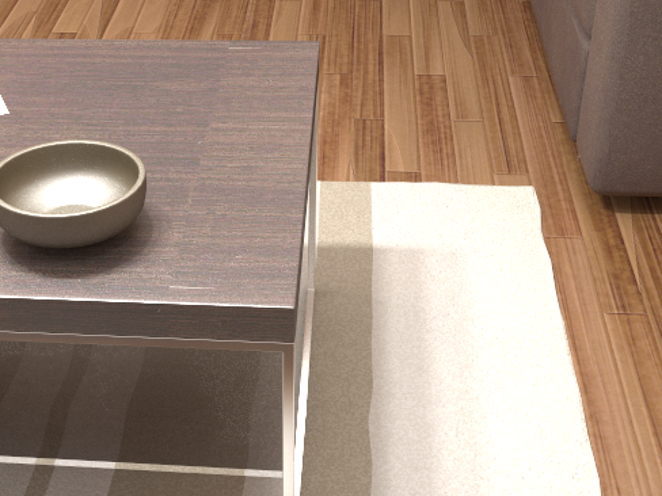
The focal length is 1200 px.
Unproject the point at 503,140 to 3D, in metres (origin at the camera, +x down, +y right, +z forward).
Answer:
(-0.27, 0.43, 3.14)

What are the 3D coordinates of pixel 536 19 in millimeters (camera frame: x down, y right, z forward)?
(-667, 594, 3648)

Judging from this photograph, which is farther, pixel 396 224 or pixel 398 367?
pixel 396 224

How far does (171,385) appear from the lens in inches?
72.2

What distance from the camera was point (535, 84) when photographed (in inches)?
135

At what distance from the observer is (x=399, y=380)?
7.51ft

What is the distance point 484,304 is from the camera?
2505 millimetres

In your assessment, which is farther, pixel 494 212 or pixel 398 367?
pixel 494 212

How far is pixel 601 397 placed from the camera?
2.27 meters

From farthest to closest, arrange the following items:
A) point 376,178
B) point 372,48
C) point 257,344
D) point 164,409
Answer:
point 372,48, point 376,178, point 164,409, point 257,344

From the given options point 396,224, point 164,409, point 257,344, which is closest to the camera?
point 257,344

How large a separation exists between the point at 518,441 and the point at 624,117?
33.9 inches

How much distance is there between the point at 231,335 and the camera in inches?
60.7

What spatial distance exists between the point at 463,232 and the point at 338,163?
43 cm

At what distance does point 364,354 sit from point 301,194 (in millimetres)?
657

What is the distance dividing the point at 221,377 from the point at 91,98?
54 cm

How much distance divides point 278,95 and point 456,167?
3.44 feet

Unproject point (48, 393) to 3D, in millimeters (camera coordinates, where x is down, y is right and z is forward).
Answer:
(224, -433, 1807)

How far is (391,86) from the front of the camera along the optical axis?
11.2 feet

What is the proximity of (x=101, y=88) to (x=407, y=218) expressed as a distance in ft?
3.10

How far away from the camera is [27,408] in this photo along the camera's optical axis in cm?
178

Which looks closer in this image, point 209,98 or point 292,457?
point 292,457

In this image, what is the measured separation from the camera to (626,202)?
113 inches
